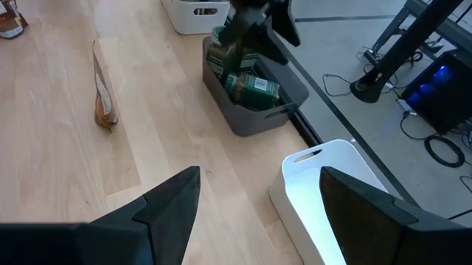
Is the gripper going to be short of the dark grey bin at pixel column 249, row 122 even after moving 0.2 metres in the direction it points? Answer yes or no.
Yes

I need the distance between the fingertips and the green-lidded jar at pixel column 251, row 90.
0.351 metres

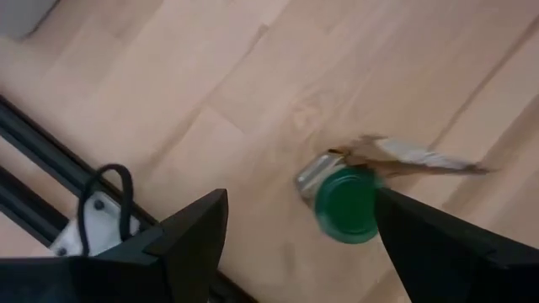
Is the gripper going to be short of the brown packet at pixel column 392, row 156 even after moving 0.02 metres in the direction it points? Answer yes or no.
Yes

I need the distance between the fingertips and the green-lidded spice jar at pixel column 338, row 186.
0.048 metres

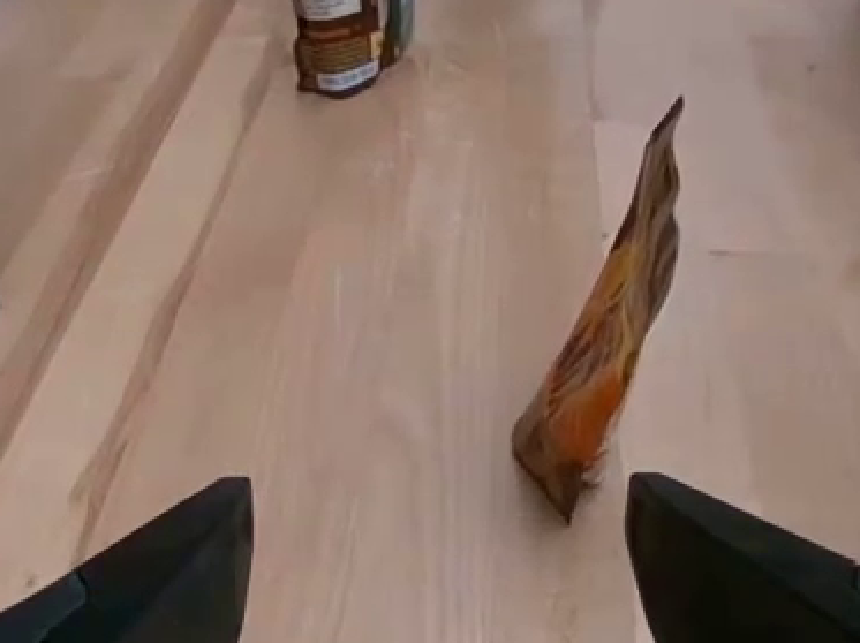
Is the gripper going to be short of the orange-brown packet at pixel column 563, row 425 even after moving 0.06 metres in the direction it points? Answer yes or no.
Yes

